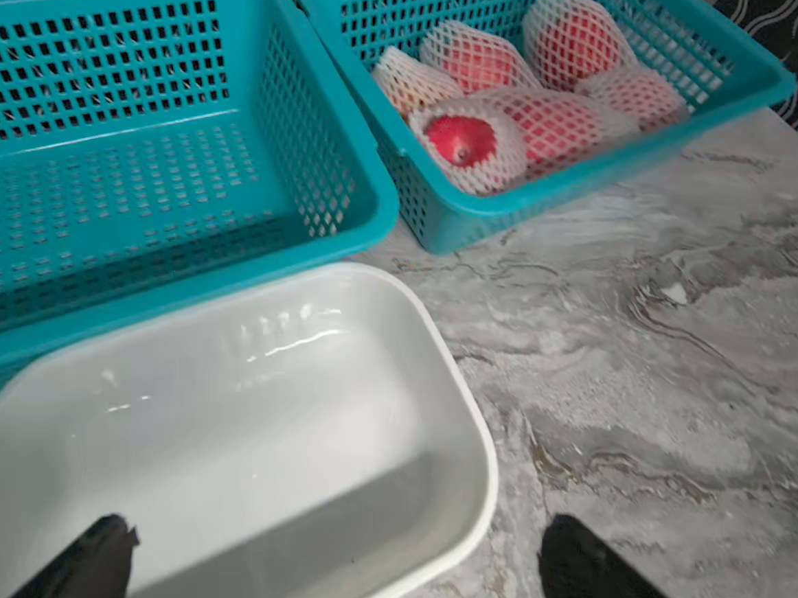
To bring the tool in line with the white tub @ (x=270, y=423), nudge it left.
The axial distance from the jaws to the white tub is 17 centimetres.
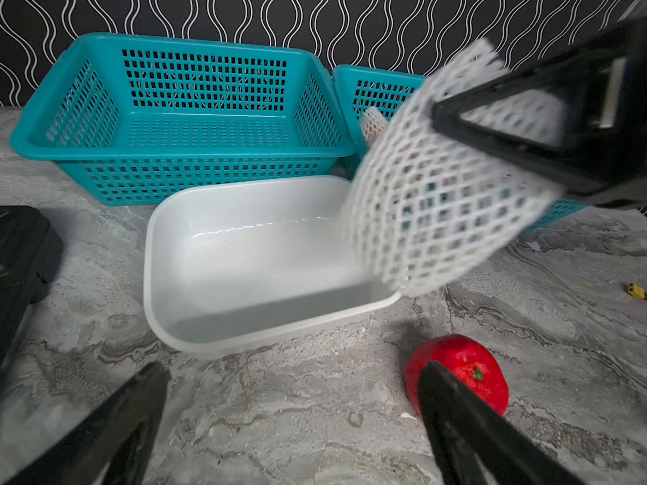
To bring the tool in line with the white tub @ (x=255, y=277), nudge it left.
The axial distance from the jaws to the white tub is 19 centimetres.
